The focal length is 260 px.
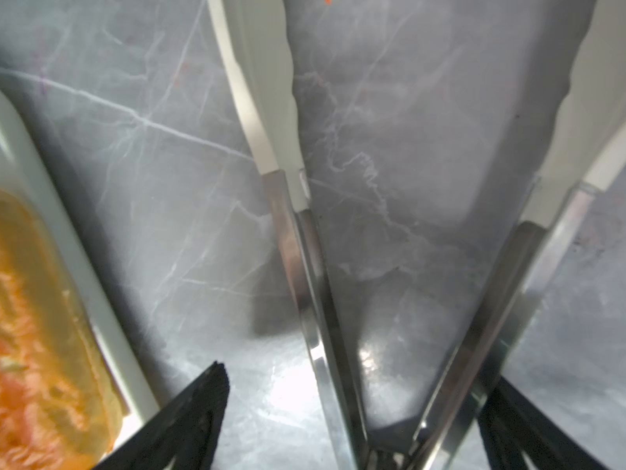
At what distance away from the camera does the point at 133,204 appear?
0.120 metres

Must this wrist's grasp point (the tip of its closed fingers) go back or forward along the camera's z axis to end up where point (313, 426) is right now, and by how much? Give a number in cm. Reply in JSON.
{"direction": "forward", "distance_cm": 2.0}

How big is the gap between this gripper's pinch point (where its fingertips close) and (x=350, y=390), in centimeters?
1.4

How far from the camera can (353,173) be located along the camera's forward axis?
9.3 centimetres

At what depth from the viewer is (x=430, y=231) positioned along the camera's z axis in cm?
8.9

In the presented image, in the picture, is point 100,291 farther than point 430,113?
Yes

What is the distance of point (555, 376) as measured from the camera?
0.085m

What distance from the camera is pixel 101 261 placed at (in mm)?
129

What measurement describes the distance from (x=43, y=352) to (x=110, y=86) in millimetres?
93

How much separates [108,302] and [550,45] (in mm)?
187

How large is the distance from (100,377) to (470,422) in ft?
0.449

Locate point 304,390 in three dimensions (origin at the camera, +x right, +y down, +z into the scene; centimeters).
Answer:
(-0.2, 6.1, 11.3)

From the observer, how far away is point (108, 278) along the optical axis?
13.0 centimetres

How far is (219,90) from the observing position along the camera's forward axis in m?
0.102

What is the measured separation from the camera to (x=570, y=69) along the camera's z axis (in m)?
0.070

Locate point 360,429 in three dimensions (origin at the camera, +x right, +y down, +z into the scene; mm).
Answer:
(20, 73, 106)

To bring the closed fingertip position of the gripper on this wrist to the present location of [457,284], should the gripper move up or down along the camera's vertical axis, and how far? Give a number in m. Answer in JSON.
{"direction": "up", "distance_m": 0.031}

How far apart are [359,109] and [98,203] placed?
11.5cm

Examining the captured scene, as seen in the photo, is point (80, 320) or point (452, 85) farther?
point (80, 320)

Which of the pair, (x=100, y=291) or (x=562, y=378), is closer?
(x=562, y=378)

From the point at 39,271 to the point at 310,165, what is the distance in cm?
9.8

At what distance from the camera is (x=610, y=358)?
79 mm

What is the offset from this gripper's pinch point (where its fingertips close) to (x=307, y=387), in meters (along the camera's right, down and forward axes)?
(-0.013, 0.012, 0.018)

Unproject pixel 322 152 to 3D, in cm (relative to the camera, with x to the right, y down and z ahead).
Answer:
(0.4, -2.8, 9.5)
